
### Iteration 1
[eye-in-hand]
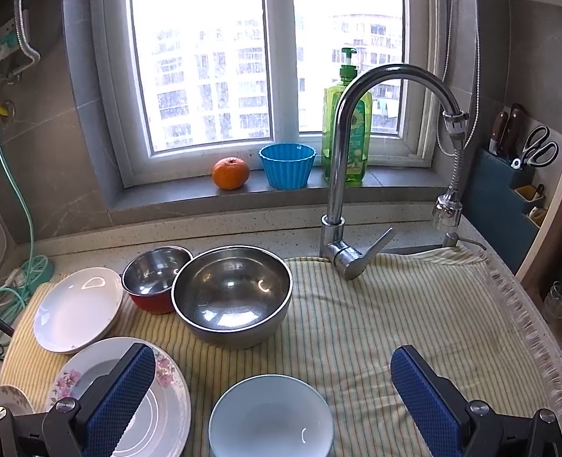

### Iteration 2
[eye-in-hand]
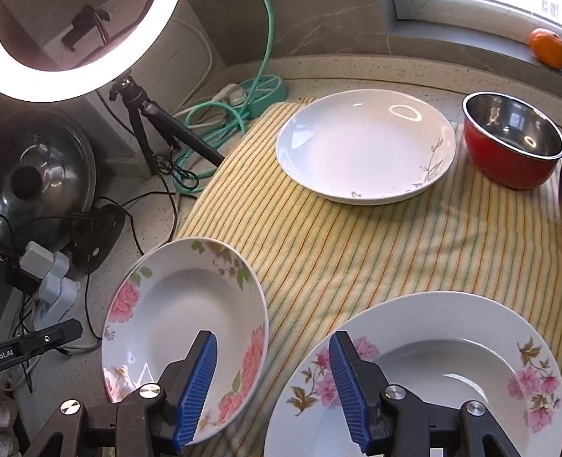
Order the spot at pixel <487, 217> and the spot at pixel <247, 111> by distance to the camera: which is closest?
spot at pixel <487, 217>
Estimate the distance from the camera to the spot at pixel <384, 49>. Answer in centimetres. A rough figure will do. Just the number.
37
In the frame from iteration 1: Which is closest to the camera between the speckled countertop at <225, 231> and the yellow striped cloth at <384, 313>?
yellow striped cloth
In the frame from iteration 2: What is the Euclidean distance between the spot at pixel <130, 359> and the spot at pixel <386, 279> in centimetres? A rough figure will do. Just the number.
24
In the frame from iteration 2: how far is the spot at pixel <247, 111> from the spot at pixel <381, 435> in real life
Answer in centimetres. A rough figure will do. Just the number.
47
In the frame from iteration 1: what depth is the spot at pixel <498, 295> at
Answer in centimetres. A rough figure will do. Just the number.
37
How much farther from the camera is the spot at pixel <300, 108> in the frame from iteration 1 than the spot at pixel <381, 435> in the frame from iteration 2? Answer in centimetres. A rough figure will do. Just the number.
56
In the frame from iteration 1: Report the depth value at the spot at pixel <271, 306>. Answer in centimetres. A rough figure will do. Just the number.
33
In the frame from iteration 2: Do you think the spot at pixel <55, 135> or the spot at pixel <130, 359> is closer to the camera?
spot at pixel <130, 359>
